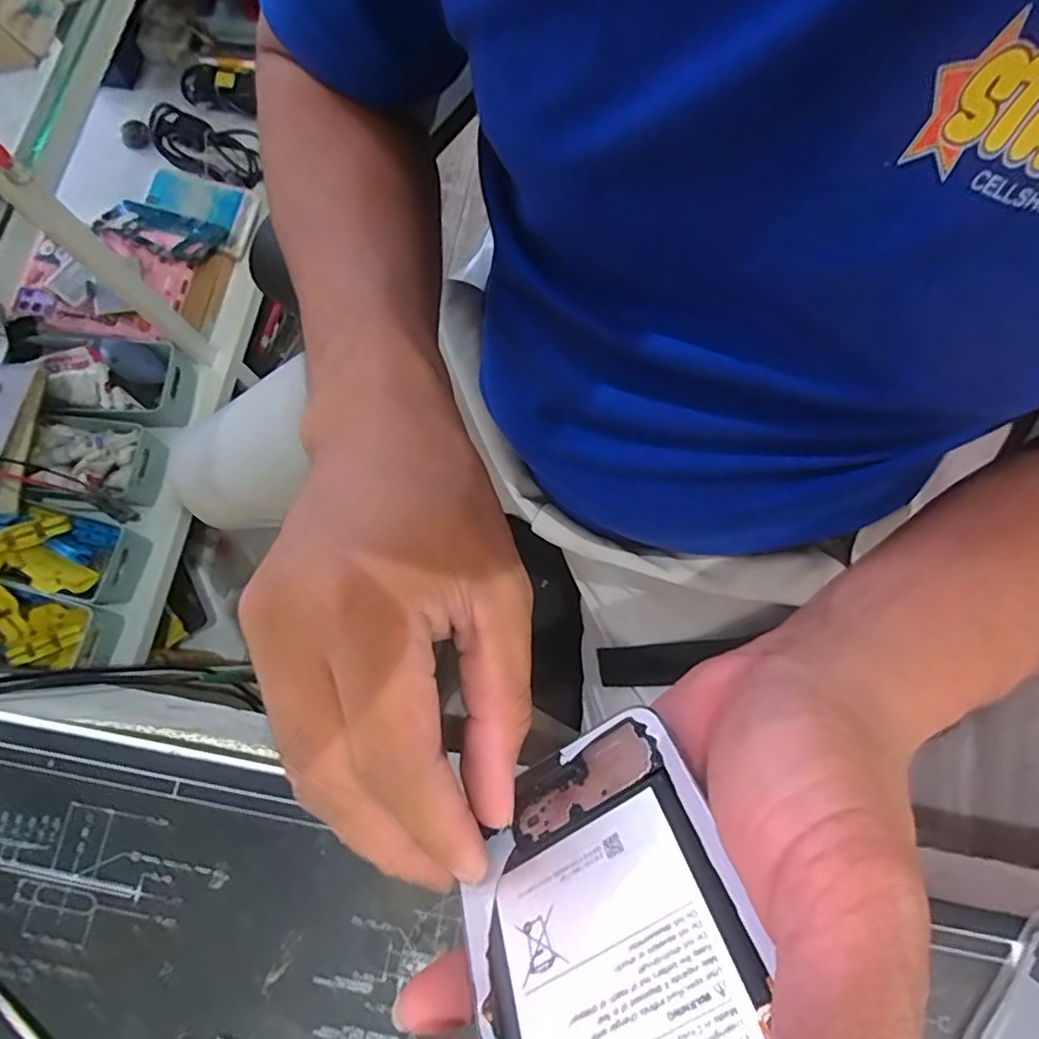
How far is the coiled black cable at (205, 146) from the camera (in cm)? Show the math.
Endpoints: (147, 128), (260, 165)
Physical span ≈ 18.7 cm
Apparent span = √((260 - 147)² + (165 - 128)²) = 119 px
Focal length ≈ 590 px
Distance from the camera = focal length · physical span / apparent span = 590 · 18.7 / 119 = 92.7 cm
